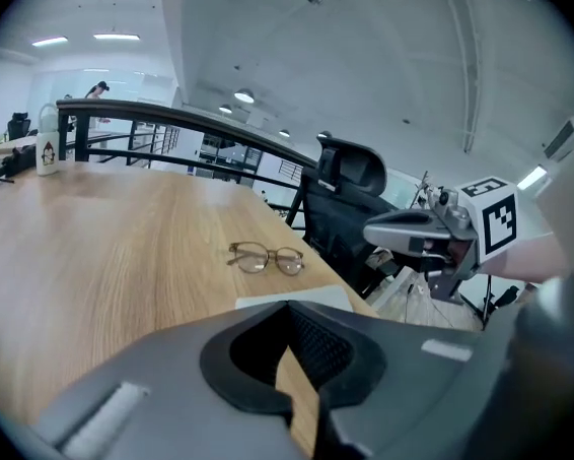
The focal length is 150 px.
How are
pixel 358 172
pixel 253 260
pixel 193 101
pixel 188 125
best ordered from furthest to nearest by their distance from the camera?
pixel 193 101
pixel 188 125
pixel 358 172
pixel 253 260

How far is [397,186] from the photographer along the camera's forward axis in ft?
13.679

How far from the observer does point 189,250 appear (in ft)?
0.739

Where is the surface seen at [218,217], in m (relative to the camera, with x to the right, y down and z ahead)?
(-0.169, -0.029, 0.357)

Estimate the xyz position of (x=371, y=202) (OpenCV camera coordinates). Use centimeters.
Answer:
(27.1, -8.6, 44.8)

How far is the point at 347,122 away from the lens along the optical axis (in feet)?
14.511

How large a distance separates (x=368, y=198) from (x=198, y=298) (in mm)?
506

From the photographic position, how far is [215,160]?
5.884m

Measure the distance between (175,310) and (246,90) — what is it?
4.395m

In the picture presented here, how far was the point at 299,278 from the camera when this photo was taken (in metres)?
0.270

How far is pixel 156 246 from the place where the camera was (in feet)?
0.656

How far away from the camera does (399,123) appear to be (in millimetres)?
3114

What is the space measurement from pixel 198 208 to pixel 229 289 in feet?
0.841

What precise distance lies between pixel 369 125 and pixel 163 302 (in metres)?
5.754

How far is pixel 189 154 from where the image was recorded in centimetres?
531.3

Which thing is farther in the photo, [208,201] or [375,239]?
[208,201]

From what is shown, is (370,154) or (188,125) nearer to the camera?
(370,154)

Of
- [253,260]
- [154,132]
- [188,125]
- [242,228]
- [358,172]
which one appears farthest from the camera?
[154,132]

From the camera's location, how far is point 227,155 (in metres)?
6.013

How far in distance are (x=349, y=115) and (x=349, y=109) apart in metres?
0.340

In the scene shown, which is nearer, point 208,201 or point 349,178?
point 208,201

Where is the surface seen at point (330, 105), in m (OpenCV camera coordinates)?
(1.363, -3.899, 3.865)
